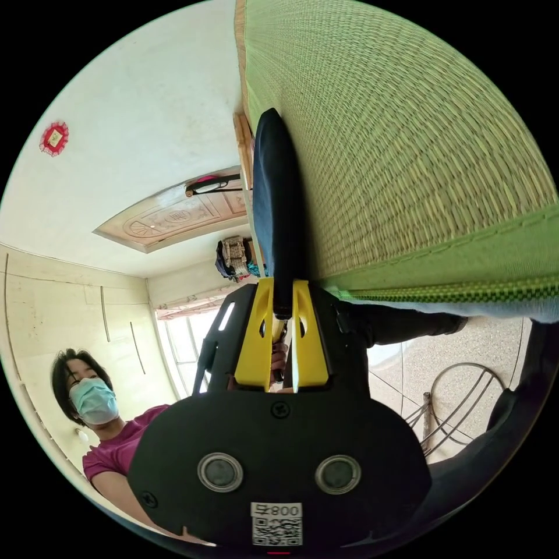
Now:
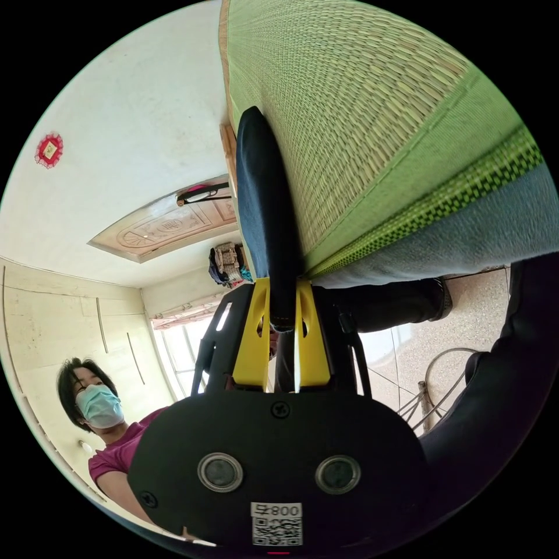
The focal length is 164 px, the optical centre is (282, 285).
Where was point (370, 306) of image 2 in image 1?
[391, 319]
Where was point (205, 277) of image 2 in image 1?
[211, 270]
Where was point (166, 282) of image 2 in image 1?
[172, 273]
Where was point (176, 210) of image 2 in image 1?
[185, 201]
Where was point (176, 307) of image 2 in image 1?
[180, 299]
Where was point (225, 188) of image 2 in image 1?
[236, 180]
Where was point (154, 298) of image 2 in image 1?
[159, 288]
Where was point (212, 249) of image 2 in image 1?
[220, 242]
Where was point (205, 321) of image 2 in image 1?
[209, 314]
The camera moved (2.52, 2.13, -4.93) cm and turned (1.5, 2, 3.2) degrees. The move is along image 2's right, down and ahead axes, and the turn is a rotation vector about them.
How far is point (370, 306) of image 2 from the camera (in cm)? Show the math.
In image 1: (391, 319)
Lens distortion: too large to triangulate
Depth ≈ 41.0 cm
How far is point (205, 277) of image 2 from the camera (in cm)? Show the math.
In image 1: (211, 270)
Lens distortion: small
Without the rotation = (211, 270) rotated by (-1.5, -2, -3.2) degrees = (204, 278)
Disparity in x = 204 - 205 = -1 px, too small to triangulate
Depth ≈ 373.5 cm
